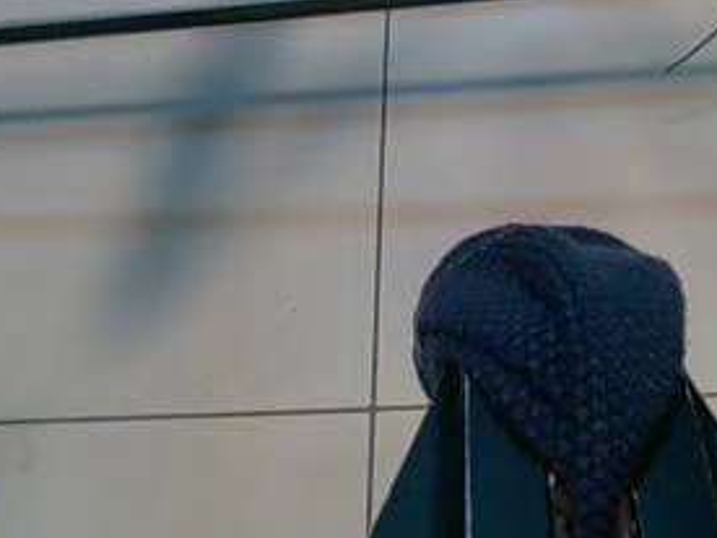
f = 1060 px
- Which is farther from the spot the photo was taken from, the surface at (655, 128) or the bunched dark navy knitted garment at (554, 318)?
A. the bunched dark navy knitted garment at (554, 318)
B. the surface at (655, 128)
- B
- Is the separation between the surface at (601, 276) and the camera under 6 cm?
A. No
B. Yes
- A
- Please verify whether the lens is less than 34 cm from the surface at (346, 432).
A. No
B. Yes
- A
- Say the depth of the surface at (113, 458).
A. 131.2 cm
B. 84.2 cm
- B
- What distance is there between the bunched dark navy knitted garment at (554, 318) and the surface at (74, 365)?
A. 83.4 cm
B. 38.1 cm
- A
